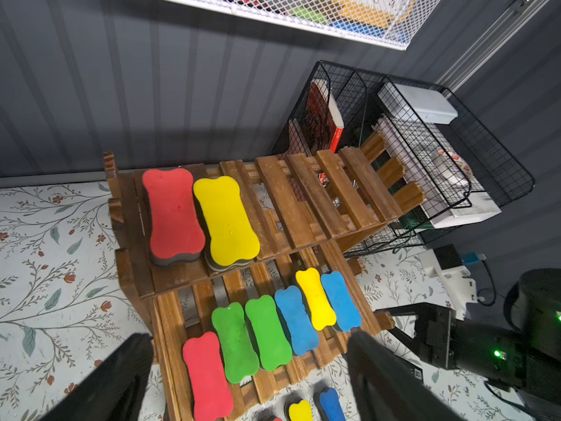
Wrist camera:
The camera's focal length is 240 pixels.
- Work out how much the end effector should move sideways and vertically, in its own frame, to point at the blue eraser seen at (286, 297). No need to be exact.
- right by 2 in and down by 5 in
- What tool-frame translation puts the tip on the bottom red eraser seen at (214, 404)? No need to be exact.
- left by 1 in, down by 6 in and forward by 2 in
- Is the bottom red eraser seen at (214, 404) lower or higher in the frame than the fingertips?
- lower
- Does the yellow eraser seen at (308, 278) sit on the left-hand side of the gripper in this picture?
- no
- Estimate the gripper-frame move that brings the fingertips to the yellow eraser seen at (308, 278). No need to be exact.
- right by 3 in, down by 5 in and forward by 7 in
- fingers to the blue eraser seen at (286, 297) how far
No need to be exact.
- 8 in
